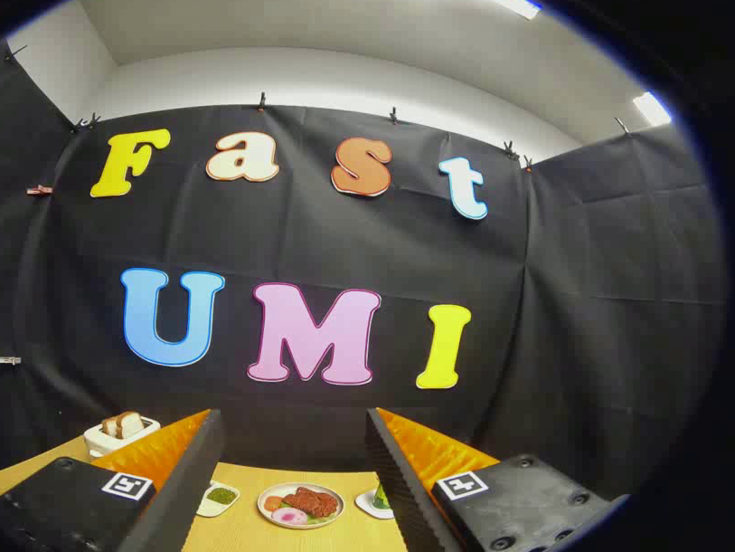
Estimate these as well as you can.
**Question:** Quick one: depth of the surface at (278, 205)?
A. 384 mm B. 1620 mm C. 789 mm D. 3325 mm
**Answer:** C

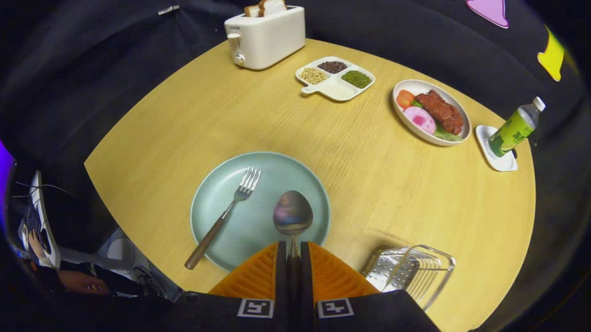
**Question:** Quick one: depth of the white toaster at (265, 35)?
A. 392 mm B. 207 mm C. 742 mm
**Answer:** A

